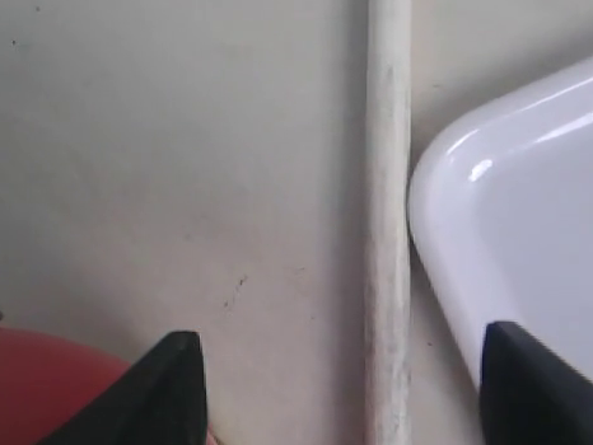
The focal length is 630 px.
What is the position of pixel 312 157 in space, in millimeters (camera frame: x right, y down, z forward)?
(5, -22, 207)

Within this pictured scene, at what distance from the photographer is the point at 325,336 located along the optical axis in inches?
7.64

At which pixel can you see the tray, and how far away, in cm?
(589, 238), 17.5 cm

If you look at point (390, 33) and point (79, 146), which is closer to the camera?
point (390, 33)

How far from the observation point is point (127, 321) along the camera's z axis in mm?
215

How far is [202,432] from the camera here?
0.12 meters

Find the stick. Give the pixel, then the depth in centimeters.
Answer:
[387, 238], 18.3 centimeters

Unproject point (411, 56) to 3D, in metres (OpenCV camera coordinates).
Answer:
(0.038, -0.055, 0.204)

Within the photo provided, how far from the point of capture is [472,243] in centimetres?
18.3

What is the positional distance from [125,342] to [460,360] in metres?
0.11

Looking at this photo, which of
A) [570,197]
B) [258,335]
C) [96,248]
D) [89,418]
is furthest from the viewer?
[96,248]

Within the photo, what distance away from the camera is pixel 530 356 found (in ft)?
0.33

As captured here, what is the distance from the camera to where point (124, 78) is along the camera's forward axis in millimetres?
236

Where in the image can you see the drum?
(29, 426)

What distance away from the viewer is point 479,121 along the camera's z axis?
183 millimetres

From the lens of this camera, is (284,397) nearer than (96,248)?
Yes

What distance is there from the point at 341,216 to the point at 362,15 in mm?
71

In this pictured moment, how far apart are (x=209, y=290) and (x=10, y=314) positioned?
0.07 meters

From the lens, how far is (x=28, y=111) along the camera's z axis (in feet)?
0.81

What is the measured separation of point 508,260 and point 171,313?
4.29 inches
